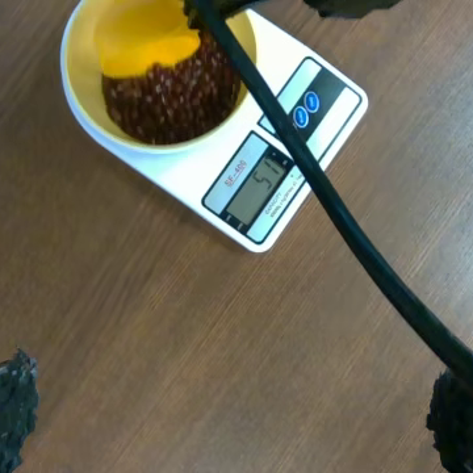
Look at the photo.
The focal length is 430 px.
In this image, is the bowl @ column 78, row 53 less than 50 cm from the tips of the fingers? (yes/no) yes
In this image, is the display @ column 256, row 191 less than 30 cm from the tips of the fingers? (yes/no) yes
In this image, is the scale @ column 233, row 176 less than 30 cm from the tips of the fingers? (yes/no) yes
In this image, is the bright yellow scoop @ column 145, row 37 less than 30 cm from the tips of the fingers? (yes/no) yes
